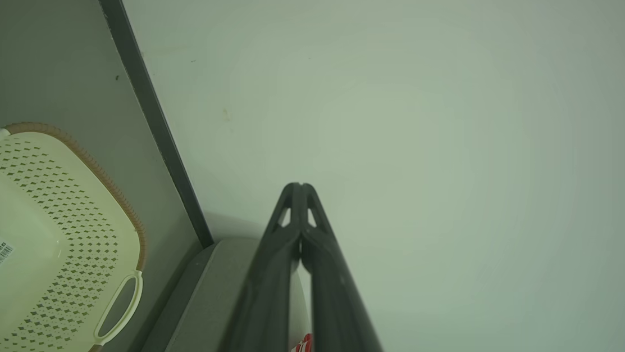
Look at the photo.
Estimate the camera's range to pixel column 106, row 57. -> 57.4 cm.
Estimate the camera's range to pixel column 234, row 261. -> 79.3 cm.
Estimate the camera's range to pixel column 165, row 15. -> 54.3 cm.
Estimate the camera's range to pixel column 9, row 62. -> 37.9 cm.
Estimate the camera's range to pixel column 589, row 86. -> 53.6 cm.
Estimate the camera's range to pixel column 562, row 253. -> 70.1 cm.
